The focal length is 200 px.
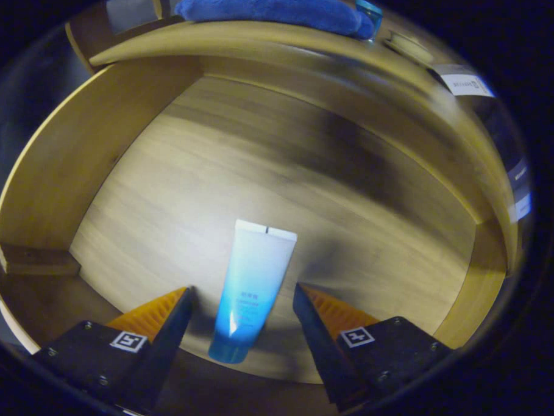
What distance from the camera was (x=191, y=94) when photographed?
173mm

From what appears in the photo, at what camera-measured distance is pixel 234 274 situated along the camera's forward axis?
0.130m

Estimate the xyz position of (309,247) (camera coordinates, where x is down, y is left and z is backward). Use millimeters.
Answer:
(35, -27, -153)

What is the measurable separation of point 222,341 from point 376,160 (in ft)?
0.743

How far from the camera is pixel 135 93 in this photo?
0.116 m

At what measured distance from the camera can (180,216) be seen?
145 millimetres

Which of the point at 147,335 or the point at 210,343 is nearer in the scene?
the point at 147,335

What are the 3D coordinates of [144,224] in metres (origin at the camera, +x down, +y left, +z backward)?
(0.015, 0.109, -0.139)

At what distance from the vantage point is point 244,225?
147 mm

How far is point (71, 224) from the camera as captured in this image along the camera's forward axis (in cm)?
11.3

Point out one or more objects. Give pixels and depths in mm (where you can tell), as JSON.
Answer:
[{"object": "blue tube", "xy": [250, 281], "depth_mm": 129}, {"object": "opened drawer", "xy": [189, 171], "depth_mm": 154}, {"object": "blue cloth", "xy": [269, 7]}]

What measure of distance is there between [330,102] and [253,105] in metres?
0.078

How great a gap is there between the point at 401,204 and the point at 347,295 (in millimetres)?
109

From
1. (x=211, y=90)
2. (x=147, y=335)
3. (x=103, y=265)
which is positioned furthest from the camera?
(x=211, y=90)

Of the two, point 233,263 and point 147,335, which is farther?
point 233,263

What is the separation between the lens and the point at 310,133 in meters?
0.173

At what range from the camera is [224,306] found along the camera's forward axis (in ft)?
0.406

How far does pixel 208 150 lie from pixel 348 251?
6.06 inches
